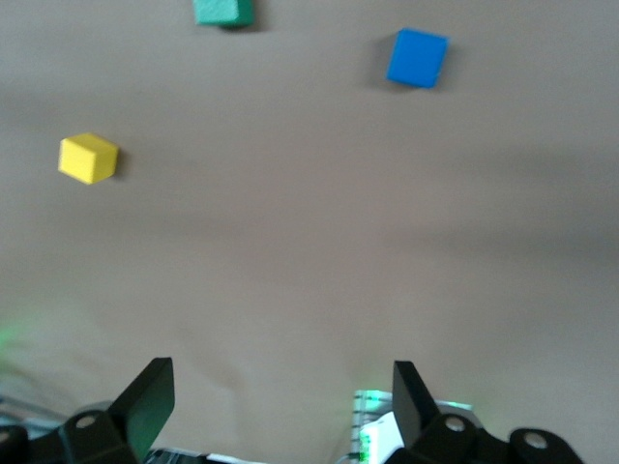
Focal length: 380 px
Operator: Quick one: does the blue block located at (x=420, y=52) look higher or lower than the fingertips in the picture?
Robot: higher
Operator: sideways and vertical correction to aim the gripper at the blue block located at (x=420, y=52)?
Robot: 12.5 cm to the right, 22.0 cm up
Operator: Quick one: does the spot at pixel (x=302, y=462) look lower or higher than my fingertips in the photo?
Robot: lower
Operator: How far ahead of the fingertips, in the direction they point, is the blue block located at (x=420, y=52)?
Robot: 24.6 cm
